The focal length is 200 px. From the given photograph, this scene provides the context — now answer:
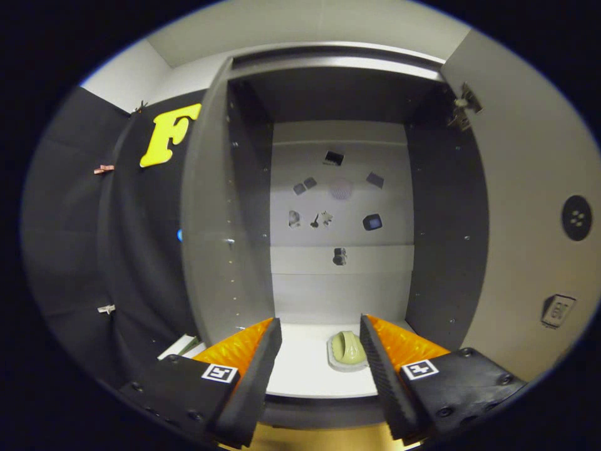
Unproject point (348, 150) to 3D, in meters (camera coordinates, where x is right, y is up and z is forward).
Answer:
(0.118, 0.222, 0.482)

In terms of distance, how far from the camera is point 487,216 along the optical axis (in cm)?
18.6

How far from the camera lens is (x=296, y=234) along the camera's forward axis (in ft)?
1.601

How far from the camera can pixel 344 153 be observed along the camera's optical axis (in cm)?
48.3

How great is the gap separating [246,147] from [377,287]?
1.495 ft

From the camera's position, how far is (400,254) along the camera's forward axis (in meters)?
0.448

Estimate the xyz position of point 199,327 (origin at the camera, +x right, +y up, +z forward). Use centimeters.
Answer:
(-12.2, -13.3, 19.1)

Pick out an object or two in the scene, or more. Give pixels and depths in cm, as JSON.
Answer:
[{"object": "open grey cabinet", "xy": [340, 188], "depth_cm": 48.1}]

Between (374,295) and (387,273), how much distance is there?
72mm

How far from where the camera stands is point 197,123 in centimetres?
19.6

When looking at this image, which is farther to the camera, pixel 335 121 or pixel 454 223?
pixel 335 121

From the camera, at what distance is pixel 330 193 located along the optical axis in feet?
1.587

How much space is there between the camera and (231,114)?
262 millimetres

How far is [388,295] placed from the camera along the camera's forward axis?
44.9 cm

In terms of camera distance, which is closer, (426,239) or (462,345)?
(462,345)

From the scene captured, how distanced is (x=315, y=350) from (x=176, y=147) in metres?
0.765

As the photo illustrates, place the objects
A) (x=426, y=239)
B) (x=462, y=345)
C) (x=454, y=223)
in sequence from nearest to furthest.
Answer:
(x=462, y=345) < (x=454, y=223) < (x=426, y=239)

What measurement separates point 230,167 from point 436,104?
39.4 centimetres
